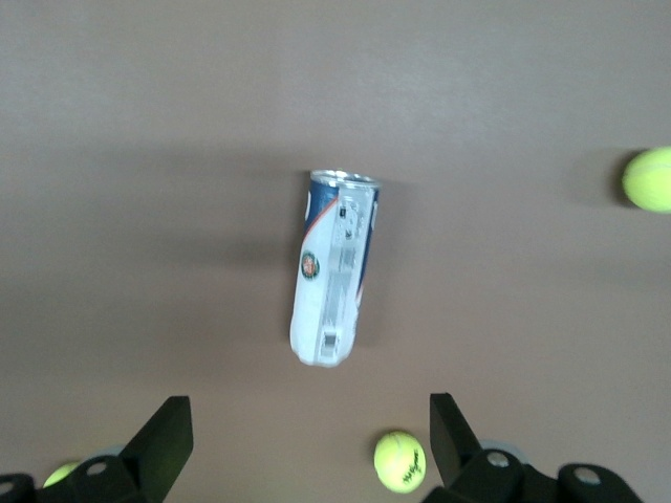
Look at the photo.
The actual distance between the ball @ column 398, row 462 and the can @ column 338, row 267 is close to 11in.
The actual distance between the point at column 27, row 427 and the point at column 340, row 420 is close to 17in.
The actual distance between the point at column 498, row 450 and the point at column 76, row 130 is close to 20in.
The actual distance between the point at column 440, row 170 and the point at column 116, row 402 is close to 21in.
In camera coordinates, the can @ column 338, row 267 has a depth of 16in.
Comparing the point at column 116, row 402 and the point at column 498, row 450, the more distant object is the point at column 116, row 402.
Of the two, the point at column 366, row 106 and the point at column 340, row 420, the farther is the point at column 340, row 420.
